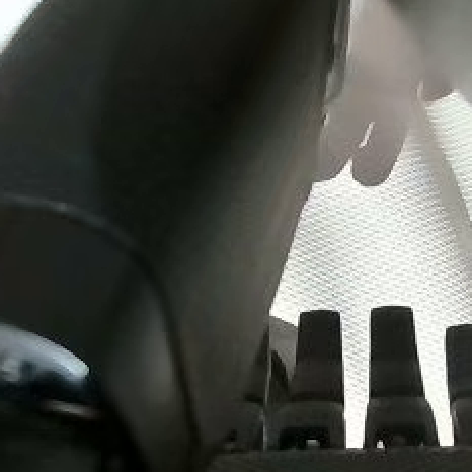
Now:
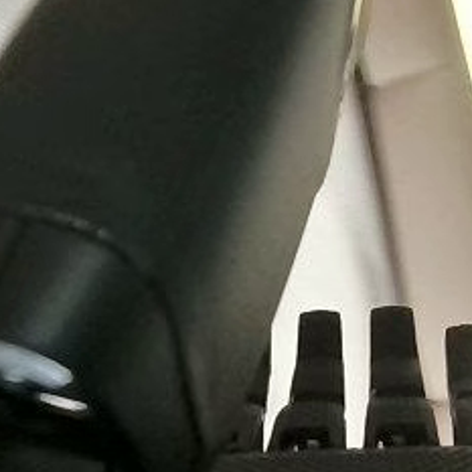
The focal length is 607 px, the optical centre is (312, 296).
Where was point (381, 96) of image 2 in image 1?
out of view
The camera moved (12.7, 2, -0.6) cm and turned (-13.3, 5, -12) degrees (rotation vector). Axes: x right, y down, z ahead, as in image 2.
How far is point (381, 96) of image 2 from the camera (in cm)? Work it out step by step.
Same point in image 1: out of view, so can't triangulate
Depth by eye ≈ 41.7 cm
